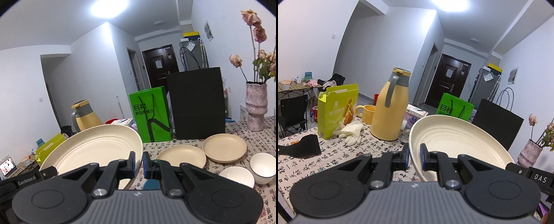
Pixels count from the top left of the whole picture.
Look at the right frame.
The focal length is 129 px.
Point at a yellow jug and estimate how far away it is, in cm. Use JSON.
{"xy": [389, 109], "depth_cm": 53.7}
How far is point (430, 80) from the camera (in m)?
4.933
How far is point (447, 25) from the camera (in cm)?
313.6
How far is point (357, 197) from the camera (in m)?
0.044
